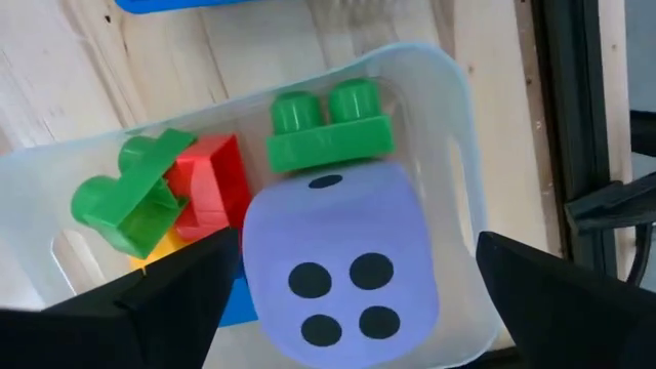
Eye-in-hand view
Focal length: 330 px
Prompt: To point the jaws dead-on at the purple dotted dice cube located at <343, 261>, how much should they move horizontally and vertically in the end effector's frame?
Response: Left by 0.005 m; down by 0.014 m.

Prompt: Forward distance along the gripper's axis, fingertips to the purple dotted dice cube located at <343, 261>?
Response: 0.011 m.

